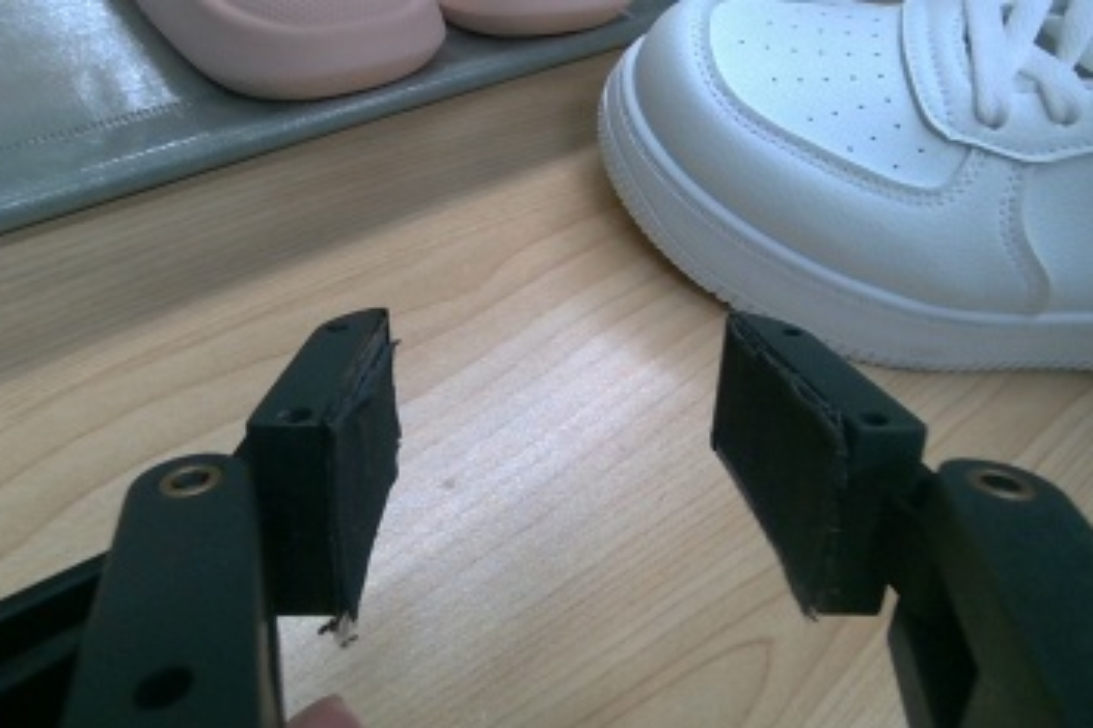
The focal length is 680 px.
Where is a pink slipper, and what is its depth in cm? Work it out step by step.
Pixel: (278, 48)
Edges: (179, 49), (434, 49)
Apparent size = 434 - 179 = 255 px
Actual size ≈ 8.0 cm
Depth = focal length * actual size / apparent size = 680 * 8.0 / 255 = 21.3 cm
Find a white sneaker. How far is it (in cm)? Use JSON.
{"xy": [892, 163], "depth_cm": 18.3}
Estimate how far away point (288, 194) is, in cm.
20.6
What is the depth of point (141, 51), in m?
0.220
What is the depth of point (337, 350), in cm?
9.4
